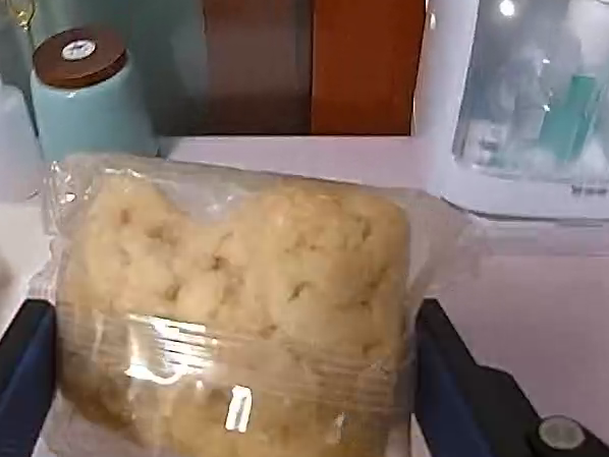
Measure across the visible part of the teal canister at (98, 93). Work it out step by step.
Physical size ≈ 9.7 cm
Edges: (34, 105), (140, 86)
Size in the image = √((140 - 34)² + (105 - 86)²) = 108 px
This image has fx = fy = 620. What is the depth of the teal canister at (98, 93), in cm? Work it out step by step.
Distance = focal length × physical size / size in the image = 620 × 9.7 / 108 = 55.7 cm
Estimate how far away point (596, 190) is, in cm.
41.3
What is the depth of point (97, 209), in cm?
11.5
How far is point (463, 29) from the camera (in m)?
0.38
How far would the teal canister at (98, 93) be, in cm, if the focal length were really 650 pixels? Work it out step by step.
Distance = focal length × physical size / size in the image = 650 × 9.7 / 108 = 58.4 cm
